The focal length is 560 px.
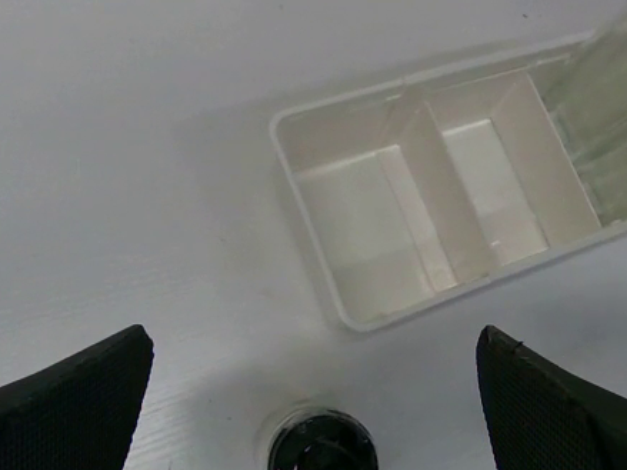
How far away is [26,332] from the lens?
0.38 metres

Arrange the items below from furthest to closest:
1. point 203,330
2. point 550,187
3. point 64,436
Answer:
1. point 550,187
2. point 203,330
3. point 64,436

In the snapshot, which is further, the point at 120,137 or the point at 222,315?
the point at 120,137

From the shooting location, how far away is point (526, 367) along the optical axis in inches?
4.21

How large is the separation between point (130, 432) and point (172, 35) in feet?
1.28

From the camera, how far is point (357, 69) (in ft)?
1.55

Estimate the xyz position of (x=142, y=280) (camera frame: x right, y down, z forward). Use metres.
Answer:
(-0.120, 0.032, 0.397)

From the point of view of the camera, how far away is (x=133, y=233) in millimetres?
406

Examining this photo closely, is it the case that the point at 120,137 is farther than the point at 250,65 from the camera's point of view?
No

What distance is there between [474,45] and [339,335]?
0.28 meters

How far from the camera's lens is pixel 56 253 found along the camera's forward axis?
39.4cm

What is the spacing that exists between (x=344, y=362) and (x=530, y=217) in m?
0.19

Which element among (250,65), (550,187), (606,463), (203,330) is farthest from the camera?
(250,65)

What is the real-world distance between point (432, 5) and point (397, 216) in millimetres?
203

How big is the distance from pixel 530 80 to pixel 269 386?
29.2cm

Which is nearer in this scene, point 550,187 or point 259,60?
point 550,187

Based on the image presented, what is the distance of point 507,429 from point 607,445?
4.5cm

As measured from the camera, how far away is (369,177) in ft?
1.45

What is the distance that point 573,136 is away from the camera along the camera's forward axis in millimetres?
476

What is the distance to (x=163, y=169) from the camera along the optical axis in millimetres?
423

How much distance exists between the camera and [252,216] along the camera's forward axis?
1.387ft

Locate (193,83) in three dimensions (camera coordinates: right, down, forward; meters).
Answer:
(-0.093, -0.117, 0.447)

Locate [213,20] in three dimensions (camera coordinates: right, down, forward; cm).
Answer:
(-8.0, -17.2, 46.6)
